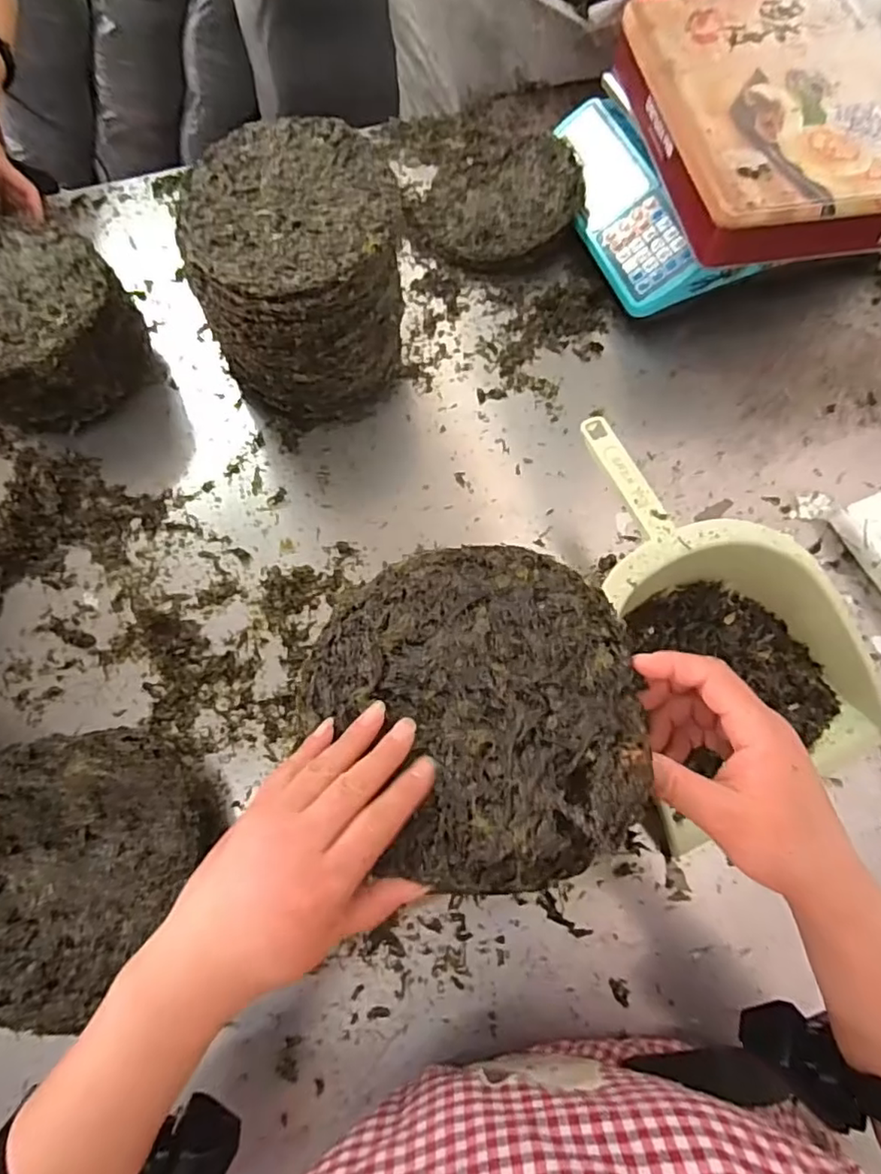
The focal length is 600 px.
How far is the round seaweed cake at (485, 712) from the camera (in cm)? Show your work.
Endpoints: (298, 721), (646, 721)
True span ≈ 19.6 cm
Span in pixels = 646 - 298 = 348 px
Depth = focal length · true span / span in pixels = 600 · 19.6 / 348 = 33.8 cm
